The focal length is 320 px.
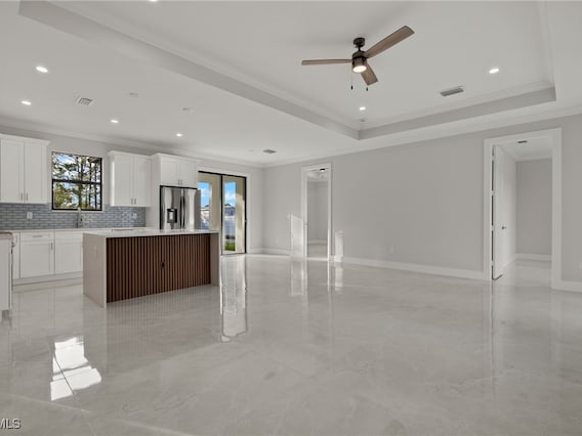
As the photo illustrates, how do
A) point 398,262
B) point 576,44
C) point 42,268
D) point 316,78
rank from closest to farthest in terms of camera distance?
1. point 576,44
2. point 316,78
3. point 42,268
4. point 398,262

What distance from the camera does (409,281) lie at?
5320 millimetres

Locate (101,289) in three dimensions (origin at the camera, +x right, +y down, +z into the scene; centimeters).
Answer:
(-224, 84, 365)

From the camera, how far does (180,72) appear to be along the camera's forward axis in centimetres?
350

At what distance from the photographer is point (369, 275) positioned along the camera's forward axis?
5833 mm

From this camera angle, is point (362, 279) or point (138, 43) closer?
point (138, 43)

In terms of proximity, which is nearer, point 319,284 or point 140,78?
point 140,78

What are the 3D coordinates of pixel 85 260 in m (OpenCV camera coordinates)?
(-2.80, 0.58, 4.19)

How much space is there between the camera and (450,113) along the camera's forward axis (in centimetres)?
544

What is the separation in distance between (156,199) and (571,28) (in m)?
6.53

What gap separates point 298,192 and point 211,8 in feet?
19.6

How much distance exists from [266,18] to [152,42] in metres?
1.26

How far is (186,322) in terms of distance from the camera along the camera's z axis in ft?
10.2

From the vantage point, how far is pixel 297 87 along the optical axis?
452 cm

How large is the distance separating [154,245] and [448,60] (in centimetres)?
438

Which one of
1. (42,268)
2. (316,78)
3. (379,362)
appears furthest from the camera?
(42,268)

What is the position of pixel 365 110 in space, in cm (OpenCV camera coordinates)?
(128, -187, 552)

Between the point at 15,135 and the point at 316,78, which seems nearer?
the point at 316,78

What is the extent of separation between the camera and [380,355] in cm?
247

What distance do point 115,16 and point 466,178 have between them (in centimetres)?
572

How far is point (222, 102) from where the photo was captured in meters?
4.36

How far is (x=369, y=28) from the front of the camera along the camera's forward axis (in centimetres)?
316

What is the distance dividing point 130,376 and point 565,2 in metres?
4.14
